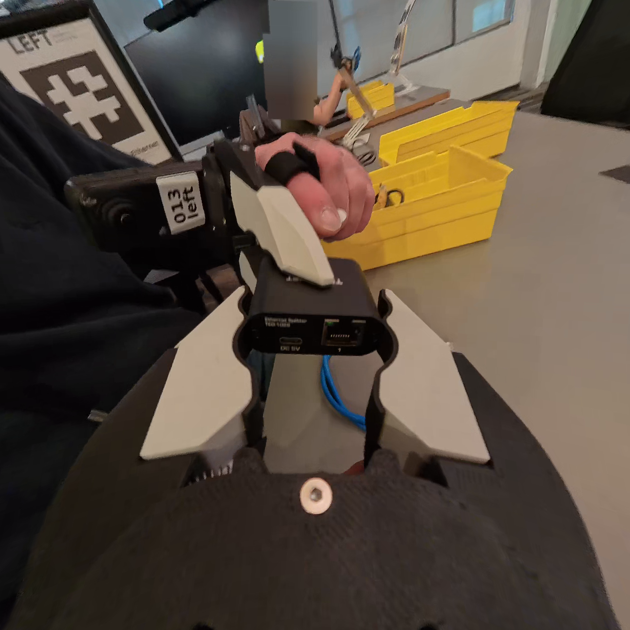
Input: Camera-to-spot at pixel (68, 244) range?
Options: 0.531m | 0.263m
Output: 0.263m
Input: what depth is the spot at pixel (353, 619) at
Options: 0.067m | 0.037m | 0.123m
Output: 0.037m
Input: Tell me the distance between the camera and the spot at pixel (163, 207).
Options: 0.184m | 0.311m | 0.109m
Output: 0.184m
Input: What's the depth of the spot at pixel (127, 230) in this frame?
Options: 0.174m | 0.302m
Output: 0.174m
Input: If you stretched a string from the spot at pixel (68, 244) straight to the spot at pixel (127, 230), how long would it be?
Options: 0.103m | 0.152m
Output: 0.152m
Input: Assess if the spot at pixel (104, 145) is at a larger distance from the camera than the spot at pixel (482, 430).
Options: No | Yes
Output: Yes
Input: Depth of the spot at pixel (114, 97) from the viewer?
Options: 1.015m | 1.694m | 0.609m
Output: 0.609m
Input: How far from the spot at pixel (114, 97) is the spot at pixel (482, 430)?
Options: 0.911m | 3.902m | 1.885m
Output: 0.911m
